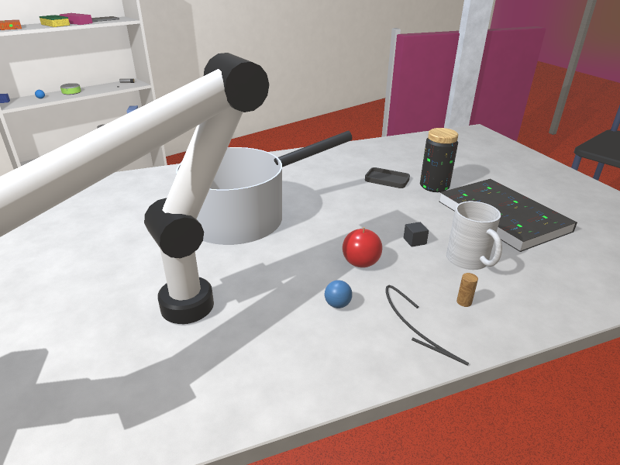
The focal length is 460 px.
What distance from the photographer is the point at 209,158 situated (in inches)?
23.04

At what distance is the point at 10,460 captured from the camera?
19.40 inches

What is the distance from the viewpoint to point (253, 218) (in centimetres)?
83.8

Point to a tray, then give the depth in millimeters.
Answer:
(387, 177), 1099 millimeters

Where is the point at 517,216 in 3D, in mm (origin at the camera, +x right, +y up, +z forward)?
(410, 31, 905)

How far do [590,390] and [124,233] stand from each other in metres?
1.495

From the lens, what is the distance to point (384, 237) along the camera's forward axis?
87.8cm

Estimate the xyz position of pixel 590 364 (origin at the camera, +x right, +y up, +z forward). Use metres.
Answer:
(0.970, -0.456, 1.578)

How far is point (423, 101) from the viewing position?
7.078 ft

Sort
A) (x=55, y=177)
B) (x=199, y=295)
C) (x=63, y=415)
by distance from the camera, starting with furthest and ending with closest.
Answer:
1. (x=199, y=295)
2. (x=63, y=415)
3. (x=55, y=177)

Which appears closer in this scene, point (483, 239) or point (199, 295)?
point (199, 295)

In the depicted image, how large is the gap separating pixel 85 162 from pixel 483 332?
56.1 cm

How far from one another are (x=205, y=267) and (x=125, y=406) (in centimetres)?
28.5

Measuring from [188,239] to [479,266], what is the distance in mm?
491

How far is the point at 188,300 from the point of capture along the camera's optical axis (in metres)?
0.665

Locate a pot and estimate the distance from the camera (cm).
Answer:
[252,203], 81.9 cm

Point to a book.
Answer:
(516, 214)

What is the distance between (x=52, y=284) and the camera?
74.8cm

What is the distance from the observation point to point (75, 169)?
0.440 metres

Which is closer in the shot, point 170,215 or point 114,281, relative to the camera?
point 170,215
